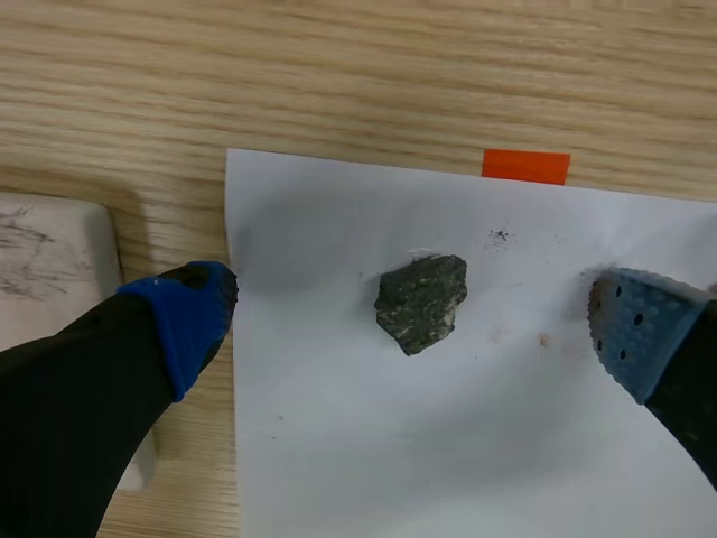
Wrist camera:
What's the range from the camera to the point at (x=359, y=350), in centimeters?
The camera is 13 centimeters from the point at (x=359, y=350).
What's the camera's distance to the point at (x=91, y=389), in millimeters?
I'd estimate 69 millimeters.
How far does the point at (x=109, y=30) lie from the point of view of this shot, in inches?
I'd say 4 inches.
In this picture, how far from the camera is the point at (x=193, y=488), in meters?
I'd estimate 0.17 meters.
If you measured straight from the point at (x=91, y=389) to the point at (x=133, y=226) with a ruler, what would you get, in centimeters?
Approximately 6 centimeters.
